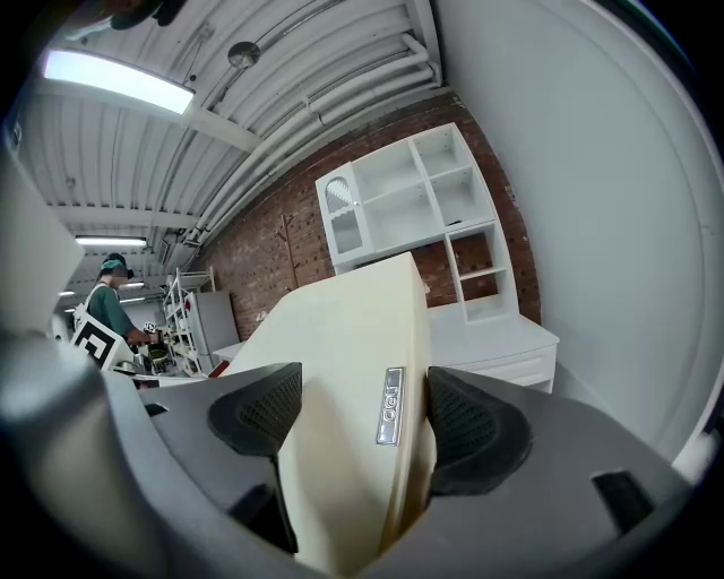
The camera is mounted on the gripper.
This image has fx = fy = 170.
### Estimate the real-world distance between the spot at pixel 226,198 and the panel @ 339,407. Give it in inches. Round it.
about 105 in

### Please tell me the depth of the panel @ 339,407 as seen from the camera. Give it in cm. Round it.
about 8 cm

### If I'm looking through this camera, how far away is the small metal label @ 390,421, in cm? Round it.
about 6 cm

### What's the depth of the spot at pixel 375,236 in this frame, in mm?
about 1055 mm

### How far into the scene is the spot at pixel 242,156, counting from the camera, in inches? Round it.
about 60 in

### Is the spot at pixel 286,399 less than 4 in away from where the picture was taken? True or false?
true

